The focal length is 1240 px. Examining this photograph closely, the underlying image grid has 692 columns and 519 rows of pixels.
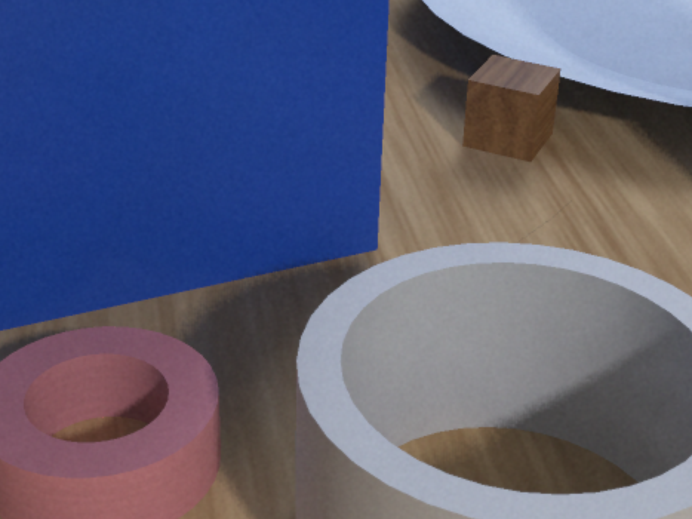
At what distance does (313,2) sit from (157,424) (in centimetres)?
11.9

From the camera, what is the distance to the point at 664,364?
0.271 meters

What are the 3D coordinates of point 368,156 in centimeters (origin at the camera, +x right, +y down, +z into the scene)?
(0.6, -3.0, 35.7)

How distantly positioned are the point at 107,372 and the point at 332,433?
3.50 inches

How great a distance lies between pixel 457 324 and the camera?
0.944 feet

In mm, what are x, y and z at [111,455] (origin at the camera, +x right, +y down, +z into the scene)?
(-50, 42, 266)

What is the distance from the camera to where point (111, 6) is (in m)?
0.303

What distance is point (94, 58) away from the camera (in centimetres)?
30.8

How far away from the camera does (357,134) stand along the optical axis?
1.152 ft

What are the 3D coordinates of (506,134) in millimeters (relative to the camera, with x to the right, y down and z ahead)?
(55, -43, 426)

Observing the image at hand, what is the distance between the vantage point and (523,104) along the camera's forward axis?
418mm

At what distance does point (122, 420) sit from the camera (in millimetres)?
305

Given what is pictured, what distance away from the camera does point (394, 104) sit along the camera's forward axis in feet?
1.520

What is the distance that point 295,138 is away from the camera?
0.343 meters
